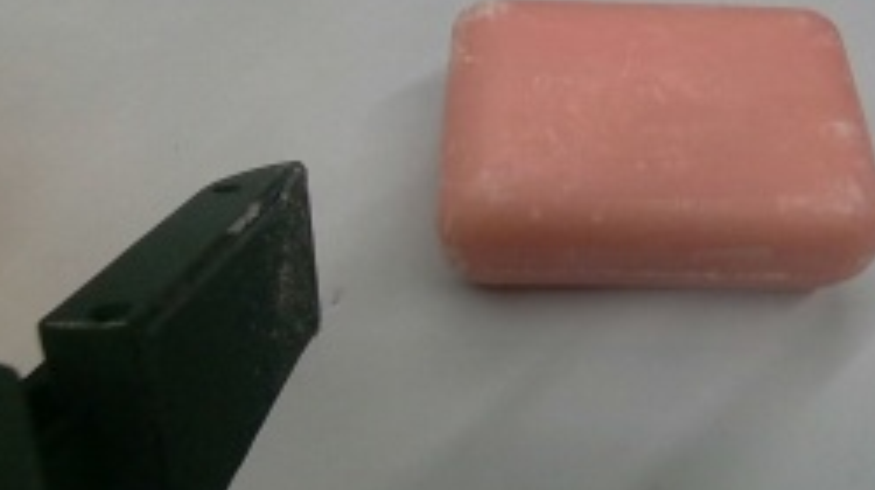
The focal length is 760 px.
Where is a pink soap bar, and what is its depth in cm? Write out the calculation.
Pixel: (659, 152)
Edges: (447, 142), (870, 147)
Size in the image = √((870 - 447)² + (147 - 142)²) = 423 px
Actual size ≈ 7.3 cm
Depth = focal length · actual size / size in the image = 760 · 7.3 / 423 = 13.1 cm
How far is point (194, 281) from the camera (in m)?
0.07
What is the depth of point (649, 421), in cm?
13.3
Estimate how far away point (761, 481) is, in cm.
12.8
